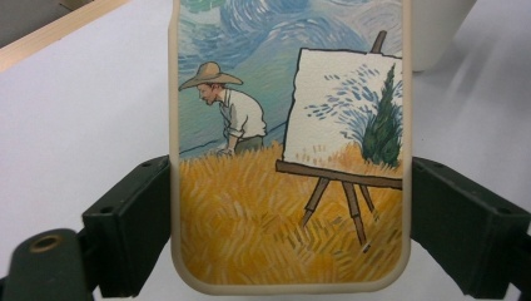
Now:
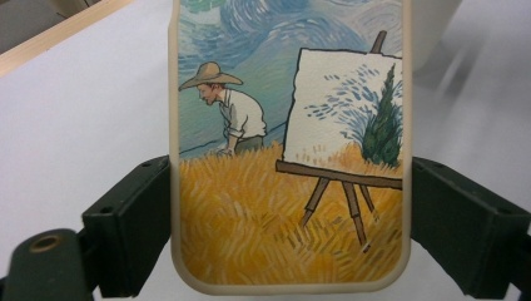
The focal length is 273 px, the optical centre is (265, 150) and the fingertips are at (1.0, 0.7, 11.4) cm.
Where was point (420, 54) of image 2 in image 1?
[431, 54]
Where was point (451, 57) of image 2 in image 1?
[462, 56]
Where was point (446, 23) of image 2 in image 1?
[459, 23]
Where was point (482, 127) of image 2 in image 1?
[493, 126]
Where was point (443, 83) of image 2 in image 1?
[455, 82]
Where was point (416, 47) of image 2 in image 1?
[419, 47]
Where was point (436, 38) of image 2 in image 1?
[448, 38]
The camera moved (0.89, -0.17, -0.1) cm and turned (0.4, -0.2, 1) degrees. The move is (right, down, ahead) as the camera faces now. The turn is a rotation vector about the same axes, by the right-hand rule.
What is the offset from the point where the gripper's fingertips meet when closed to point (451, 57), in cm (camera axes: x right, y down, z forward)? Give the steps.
In image 1: (462, 56)
Lens distortion: small
With the camera's turn undone = (462, 56) rotated by (-0.4, 0.2, -1) degrees = (461, 54)
Disparity in x = 461 - 451 = 10 px
Pixels from centre = 461 - 265 = 196 px
Depth = (focal length · move right - pixels from centre · move ahead) / disparity = (273 · 0.89 - 196 · (-0.1)) / 10 = (242.97 - (-19.6)) / 10 = 262.57 / 10 = 26.3 cm
Right of the camera ≈ 18.1 cm
Down from the camera ≈ -9.1 cm
From the fingertips = (right, down, depth) - fingertips = (18.1, -9.1, 26.3) - (1.0, 0.7, 11.4) = (17.1, -9.8, 14.9) cm
Would closing now pinch that exact spot? no
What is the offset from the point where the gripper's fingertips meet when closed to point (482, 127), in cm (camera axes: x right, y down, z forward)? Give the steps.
In image 1: (493, 126)
Lens distortion: small
With the camera's turn undone = (493, 126) rotated by (-0.4, 0.2, -1) degrees = (494, 124)
Disparity in x = 494 - 482 = 12 px
Pixels from centre = 494 - 265 = 229 px
Depth = (focal length · move right - pixels from centre · move ahead) / disparity = (273 · 0.89 - 229 · (-0.1)) / 12 = (242.97 - (-22.9)) / 12 = 265.87 / 12 = 22.2 cm
Right of the camera ≈ 17.9 cm
Down from the camera ≈ -1.9 cm
From the fingertips = (right, down, depth) - fingertips = (17.9, -1.9, 22.2) - (1.0, 0.7, 11.4) = (16.9, -2.6, 10.8) cm
Would closing now pinch that exact spot? no
